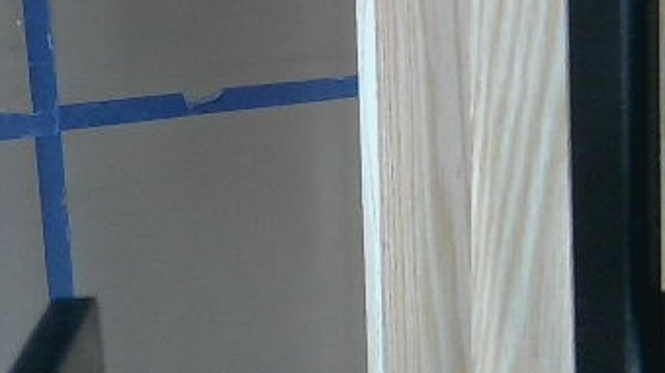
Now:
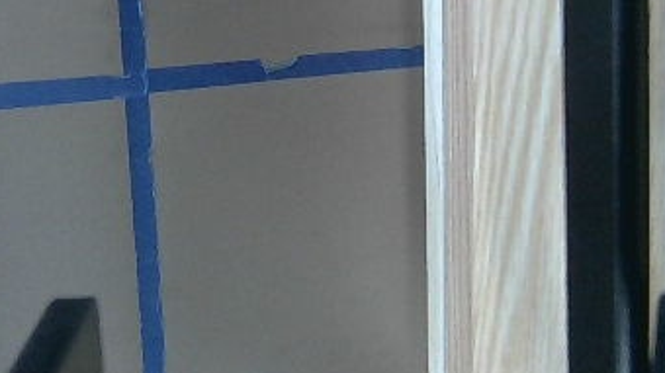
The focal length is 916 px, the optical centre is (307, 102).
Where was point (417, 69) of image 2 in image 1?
[347, 101]
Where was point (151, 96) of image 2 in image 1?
[63, 134]
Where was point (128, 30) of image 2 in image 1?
[36, 65]
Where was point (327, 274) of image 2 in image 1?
[258, 318]
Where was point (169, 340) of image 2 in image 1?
out of view
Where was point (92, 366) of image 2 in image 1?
on the gripper
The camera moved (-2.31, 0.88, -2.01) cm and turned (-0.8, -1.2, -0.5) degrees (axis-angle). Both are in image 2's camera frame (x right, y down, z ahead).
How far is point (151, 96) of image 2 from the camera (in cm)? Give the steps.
In image 1: (63, 134)
Lens distortion: small
Without the rotation = (63, 134) rotated by (0.8, 1.2, 0.5) degrees = (83, 119)
Shift in x = 83 - 151 = -68 px
Pixels from centre = 83 - 307 = -224 px
Depth = (focal length * move right - pixels from centre * move ahead) / shift = (916 * (-2.31) - (-224) * (-2.01)) / (-68) = (-2115.96 - 450.24) / (-68) = -2566.2 / (-68) = 37.7 cm
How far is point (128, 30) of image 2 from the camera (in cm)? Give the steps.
In image 1: (36, 65)
Lens distortion: small
Without the rotation = (36, 65) rotated by (0.8, 1.2, 0.5) degrees = (57, 50)
Shift in x = 57 - 128 = -71 px
Pixels from centre = 57 - 307 = -250 px
Depth = (focal length * move right - pixels from centre * move ahead) / shift = (916 * (-2.31) - (-250) * (-2.01)) / (-71) = (-2115.96 - 502.5) / (-71) = -2618.46 / (-71) = 36.9 cm
